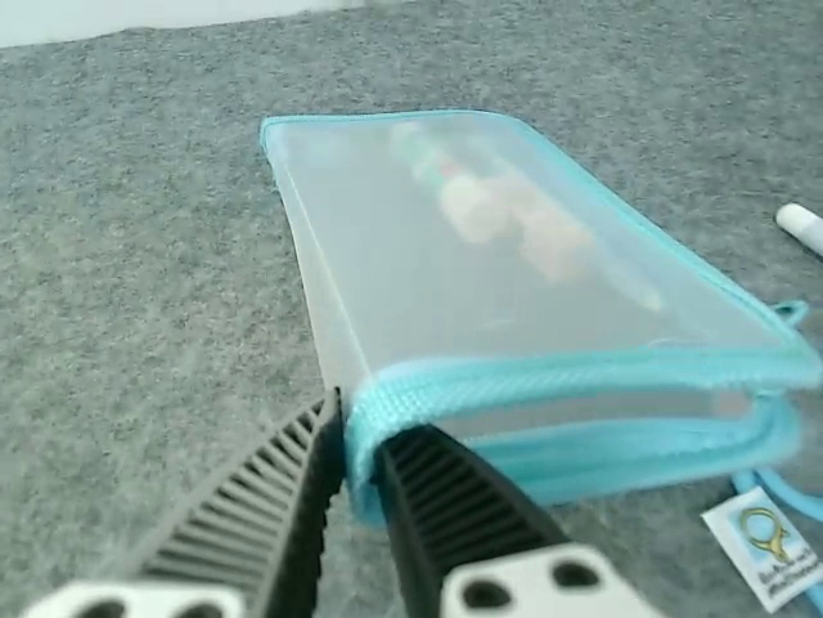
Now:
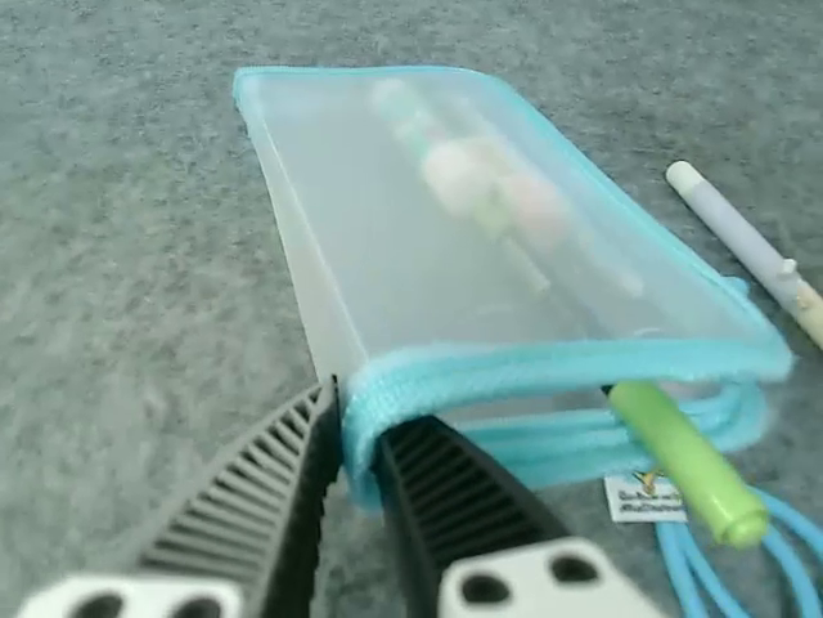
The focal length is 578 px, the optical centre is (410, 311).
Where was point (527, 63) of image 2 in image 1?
[628, 108]
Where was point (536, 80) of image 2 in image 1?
[638, 124]
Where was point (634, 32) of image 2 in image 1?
[738, 77]
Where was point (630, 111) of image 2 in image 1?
[737, 154]
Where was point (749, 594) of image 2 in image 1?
out of view
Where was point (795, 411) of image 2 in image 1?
out of view
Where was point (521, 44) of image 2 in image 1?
[621, 89]
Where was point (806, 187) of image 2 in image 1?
out of view
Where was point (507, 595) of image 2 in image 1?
on the gripper
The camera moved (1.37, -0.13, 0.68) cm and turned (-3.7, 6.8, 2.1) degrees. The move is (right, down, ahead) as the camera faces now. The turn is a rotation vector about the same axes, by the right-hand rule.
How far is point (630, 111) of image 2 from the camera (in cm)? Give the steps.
In image 1: (737, 154)
Lens distortion: small
Without the rotation = (737, 154) rotated by (3.7, -6.8, -2.1) degrees = (651, 113)
Disparity in x = 651 − 630 = 21 px
Pixels from centre = 651 − 410 = 241 px
Depth = (focal length × move right − pixels from centre × move ahead) / disparity = (578 × 1.37 − 241 × 0.68) / 21 = (791.86 − 163.88) / 21 = 627.98 / 21 = 29.9 cm
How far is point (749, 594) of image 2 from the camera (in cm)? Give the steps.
In image 1: out of view, so can't triangulate
Depth ≈ 17.1 cm
